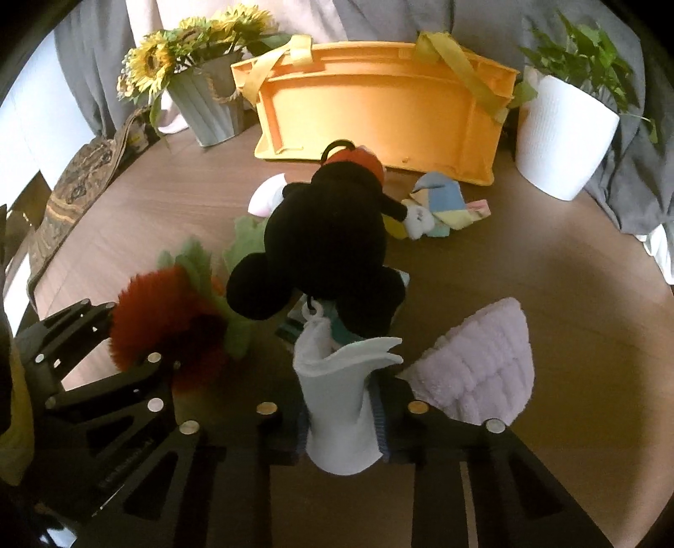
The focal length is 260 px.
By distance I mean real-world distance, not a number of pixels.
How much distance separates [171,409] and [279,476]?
7.8 centimetres

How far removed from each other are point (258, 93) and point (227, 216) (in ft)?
0.465

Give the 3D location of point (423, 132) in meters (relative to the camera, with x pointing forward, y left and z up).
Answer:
(0.216, -0.082, 0.157)

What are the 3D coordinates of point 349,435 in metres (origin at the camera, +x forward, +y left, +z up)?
(0.086, -0.003, -0.054)

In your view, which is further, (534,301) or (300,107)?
(300,107)

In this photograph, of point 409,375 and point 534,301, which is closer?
point 409,375

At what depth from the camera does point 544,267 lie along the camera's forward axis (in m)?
0.180

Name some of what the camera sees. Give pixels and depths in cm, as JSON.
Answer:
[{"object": "lilac towel", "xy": [476, 362], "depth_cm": 10.0}, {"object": "white face mask", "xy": [337, 400], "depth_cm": 8.4}, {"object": "black mouse plush", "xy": [329, 235], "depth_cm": 11.7}, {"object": "pastel patchwork toy", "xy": [442, 202], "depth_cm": 18.0}]

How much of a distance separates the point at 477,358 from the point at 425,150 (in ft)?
0.727

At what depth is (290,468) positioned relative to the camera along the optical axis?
12.0 cm

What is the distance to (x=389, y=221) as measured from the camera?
0.196m

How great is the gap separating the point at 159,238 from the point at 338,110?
243mm

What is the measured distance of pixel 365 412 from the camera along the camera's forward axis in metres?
0.089

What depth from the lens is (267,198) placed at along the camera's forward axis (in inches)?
8.28

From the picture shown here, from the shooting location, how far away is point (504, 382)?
0.098 metres

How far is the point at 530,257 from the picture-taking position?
18.6 cm

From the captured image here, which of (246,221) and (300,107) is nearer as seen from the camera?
(246,221)

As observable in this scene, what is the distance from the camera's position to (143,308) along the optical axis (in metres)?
0.101
